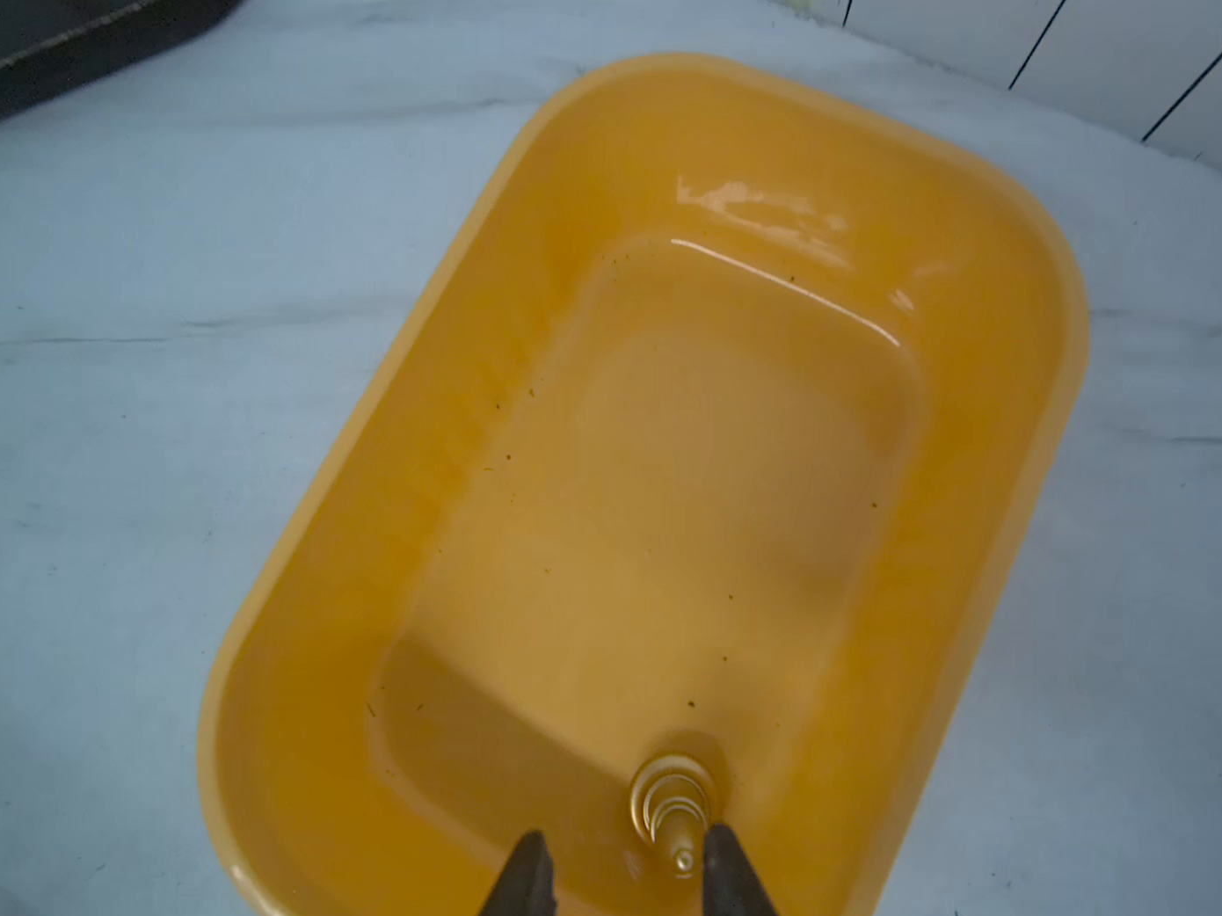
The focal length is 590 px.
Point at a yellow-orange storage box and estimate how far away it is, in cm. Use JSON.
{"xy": [347, 511], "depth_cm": 16.8}
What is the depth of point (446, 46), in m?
0.271
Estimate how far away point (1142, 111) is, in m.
0.231
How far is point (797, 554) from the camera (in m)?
0.210
